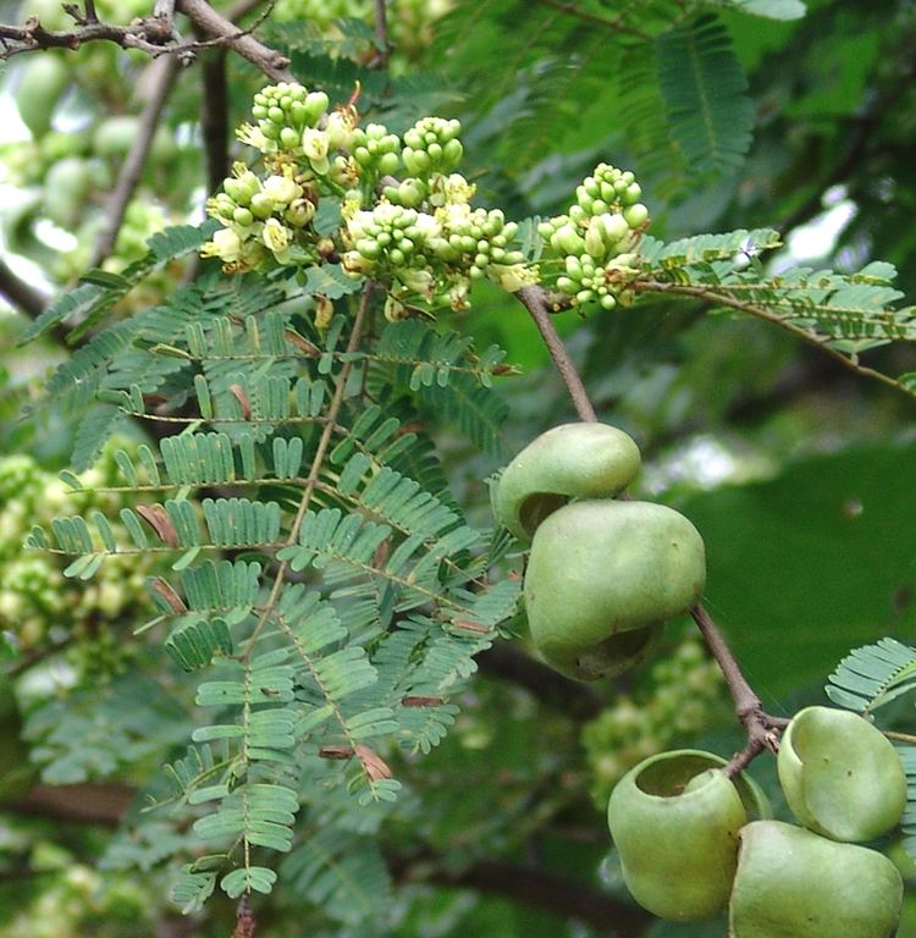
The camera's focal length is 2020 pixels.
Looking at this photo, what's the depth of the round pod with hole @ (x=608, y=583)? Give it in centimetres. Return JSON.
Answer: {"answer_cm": 31.6}
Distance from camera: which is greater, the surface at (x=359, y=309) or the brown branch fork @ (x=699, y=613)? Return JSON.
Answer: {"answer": "surface at (x=359, y=309)"}
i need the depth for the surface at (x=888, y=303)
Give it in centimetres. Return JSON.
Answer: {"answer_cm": 37.0}
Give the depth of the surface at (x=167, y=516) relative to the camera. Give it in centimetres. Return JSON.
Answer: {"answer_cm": 36.3}
